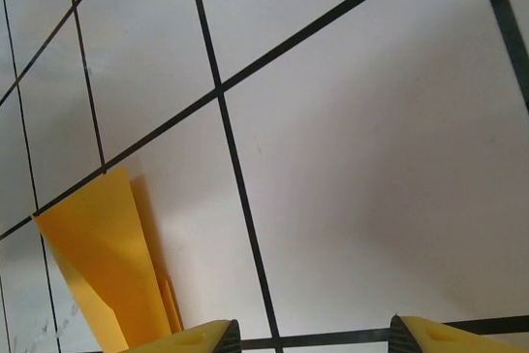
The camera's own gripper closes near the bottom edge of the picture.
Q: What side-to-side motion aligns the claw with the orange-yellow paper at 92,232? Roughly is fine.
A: Probably 0.11 meters left.
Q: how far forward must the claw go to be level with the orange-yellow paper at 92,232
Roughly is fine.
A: Around 0.10 meters to go.
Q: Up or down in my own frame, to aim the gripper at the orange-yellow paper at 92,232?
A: It's down.
